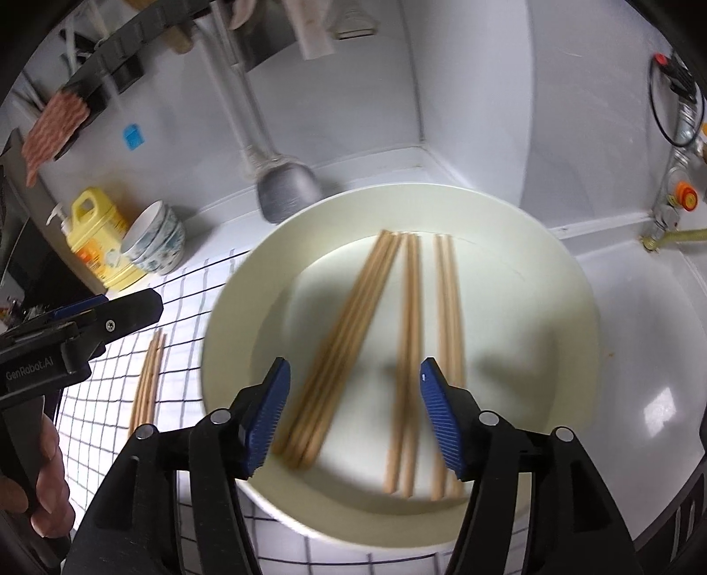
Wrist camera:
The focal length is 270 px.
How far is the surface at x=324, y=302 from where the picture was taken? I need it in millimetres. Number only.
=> 252
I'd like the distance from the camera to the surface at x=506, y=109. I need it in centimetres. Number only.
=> 16.0
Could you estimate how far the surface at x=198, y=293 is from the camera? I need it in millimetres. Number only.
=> 335
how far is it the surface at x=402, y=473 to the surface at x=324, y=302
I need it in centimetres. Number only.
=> 16.3
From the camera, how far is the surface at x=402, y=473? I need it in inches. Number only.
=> 6.0
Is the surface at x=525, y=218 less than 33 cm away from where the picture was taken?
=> yep
